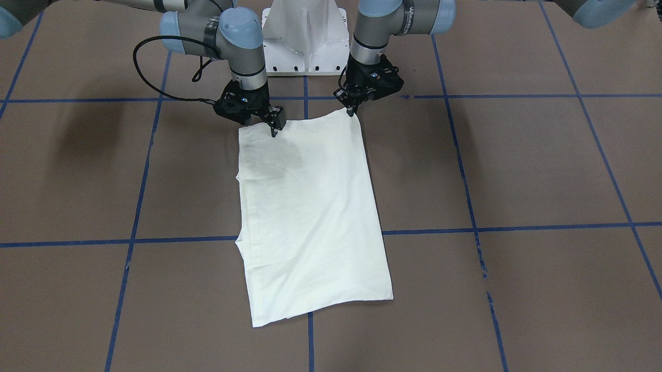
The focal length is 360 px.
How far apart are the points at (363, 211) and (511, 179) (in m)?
0.40
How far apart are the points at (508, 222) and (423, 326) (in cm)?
33.5
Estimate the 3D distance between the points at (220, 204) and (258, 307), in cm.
26.1
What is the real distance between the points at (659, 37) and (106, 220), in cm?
172.8
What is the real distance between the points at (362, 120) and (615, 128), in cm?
72.4
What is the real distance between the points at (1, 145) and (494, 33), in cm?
141.6
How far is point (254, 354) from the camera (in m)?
0.72
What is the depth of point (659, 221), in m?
0.89
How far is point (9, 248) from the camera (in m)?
0.79
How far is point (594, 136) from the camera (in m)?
0.99
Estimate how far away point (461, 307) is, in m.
0.78
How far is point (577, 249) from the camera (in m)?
0.85
